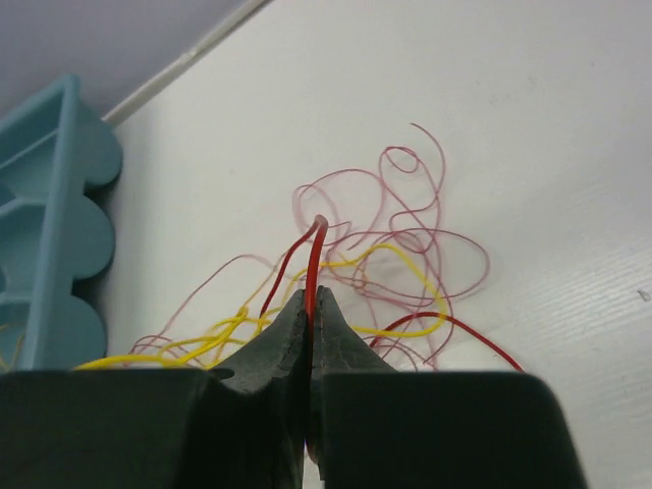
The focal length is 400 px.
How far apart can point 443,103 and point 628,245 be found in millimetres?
171

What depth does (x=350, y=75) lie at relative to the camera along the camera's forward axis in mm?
387

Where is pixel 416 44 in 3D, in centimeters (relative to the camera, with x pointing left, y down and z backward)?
(-8.0, -18.3, -36.1)

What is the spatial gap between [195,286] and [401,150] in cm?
24.1

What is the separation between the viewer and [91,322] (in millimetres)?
428

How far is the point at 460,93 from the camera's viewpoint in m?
0.326

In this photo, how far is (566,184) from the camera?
26.9cm

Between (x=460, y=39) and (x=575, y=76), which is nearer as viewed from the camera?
(x=575, y=76)

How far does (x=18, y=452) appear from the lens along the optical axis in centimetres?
3.0

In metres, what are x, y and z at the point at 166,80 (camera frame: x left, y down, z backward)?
(0.219, -0.226, -0.542)

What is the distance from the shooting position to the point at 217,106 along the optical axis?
47.2 centimetres

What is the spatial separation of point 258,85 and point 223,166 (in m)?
0.101

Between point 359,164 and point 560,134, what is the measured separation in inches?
6.10

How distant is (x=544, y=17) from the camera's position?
31.0cm

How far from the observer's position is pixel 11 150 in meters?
0.565

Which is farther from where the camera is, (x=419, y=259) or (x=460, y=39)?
(x=460, y=39)

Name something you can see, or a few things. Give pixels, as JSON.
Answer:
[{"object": "red strand", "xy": [313, 267]}]

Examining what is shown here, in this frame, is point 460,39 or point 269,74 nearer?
point 460,39
